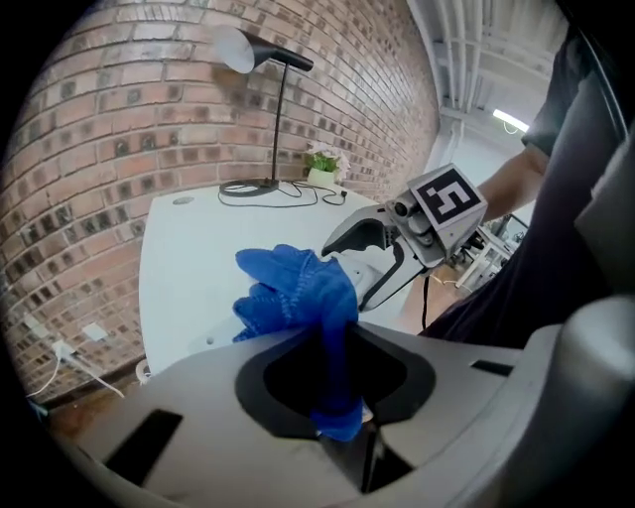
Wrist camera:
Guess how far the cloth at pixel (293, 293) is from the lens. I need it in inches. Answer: 3.6in
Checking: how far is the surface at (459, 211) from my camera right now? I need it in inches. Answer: 4.6in
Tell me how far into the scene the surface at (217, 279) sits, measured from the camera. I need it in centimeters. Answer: 15.9cm
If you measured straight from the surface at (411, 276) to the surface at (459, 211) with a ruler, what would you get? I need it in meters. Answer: 0.085m
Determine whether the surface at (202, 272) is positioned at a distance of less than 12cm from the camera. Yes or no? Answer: no
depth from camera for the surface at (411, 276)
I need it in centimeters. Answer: 15.3cm
